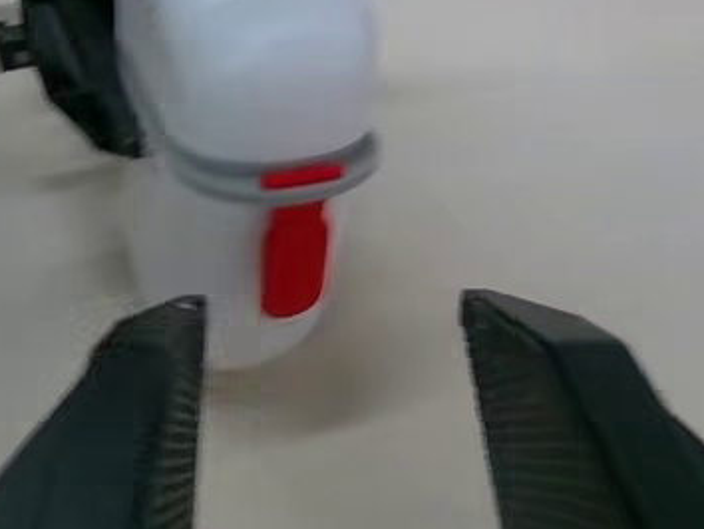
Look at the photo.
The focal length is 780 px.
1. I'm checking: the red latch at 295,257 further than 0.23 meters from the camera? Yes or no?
no
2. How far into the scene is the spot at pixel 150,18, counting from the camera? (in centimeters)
15.9 centimeters from the camera.
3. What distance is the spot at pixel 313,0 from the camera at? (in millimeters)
I'd say 152 millimeters.
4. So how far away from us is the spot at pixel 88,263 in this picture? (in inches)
9.2 inches from the camera.
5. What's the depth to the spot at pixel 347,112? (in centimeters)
Estimated at 15.7 centimeters.
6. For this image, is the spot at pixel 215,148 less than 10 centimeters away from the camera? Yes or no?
no
